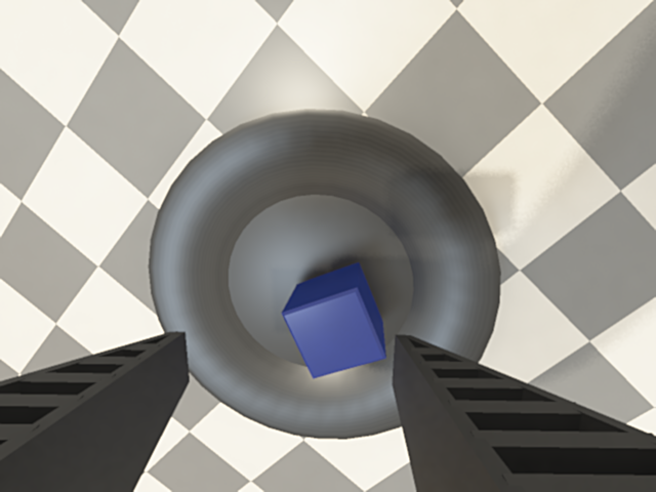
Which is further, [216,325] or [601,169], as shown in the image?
[216,325]

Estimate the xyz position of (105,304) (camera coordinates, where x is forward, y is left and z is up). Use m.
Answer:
(0.206, 0.140, -0.037)

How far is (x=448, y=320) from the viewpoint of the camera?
17.0 cm

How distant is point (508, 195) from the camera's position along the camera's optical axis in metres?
0.161

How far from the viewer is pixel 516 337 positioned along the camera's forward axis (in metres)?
0.180

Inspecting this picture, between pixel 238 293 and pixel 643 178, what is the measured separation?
0.210 meters

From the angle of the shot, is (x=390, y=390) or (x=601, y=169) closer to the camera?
(x=601, y=169)

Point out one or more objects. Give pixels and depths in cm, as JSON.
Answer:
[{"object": "cube", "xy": [335, 322], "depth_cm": 14.5}, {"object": "plate", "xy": [305, 227], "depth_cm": 17.3}]

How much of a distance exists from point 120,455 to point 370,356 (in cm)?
10.3

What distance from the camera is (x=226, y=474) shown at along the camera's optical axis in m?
0.233

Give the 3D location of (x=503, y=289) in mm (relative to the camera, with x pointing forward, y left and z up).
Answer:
(174, -93, -23)

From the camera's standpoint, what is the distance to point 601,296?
16.9cm

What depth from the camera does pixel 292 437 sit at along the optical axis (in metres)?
0.217

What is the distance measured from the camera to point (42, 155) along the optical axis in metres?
0.183

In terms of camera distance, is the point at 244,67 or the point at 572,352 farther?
the point at 572,352

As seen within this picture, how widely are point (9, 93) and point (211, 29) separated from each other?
0.391ft

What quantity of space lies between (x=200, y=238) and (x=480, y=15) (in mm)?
168

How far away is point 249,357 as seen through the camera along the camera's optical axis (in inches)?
7.66
